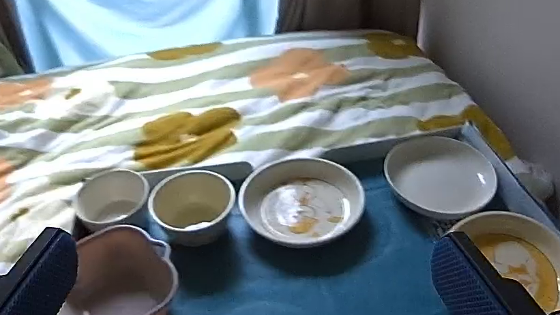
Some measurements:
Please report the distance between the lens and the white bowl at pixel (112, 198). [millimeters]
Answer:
603 millimeters
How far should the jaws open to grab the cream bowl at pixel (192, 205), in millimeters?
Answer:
115 millimeters
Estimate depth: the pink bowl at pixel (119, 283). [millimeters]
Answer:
487 millimeters
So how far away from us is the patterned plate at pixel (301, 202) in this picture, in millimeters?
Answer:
600 millimeters
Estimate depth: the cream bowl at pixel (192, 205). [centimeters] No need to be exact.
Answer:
59 centimeters
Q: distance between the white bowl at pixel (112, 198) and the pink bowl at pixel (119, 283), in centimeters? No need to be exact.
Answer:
15 centimeters
